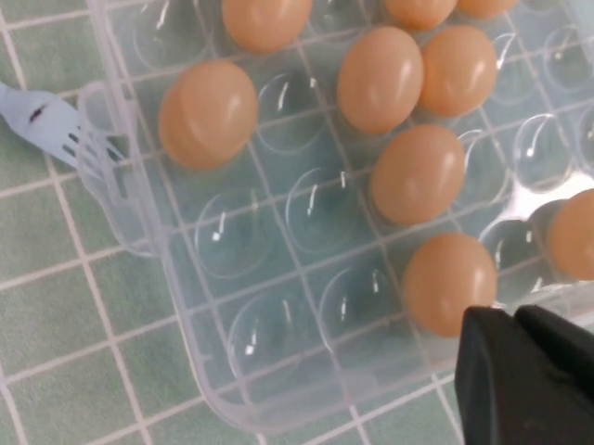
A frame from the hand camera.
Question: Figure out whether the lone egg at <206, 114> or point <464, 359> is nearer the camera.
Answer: Going with point <464, 359>.

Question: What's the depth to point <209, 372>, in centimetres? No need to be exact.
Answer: Approximately 27 centimetres.

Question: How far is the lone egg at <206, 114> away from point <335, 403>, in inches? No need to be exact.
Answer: 6 inches

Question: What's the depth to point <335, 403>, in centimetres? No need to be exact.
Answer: It's about 28 centimetres away.

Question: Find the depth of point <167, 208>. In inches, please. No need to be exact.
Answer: Looks like 11 inches.

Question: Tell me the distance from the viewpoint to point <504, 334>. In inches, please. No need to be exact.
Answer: The camera is 4 inches from point <504, 334>.

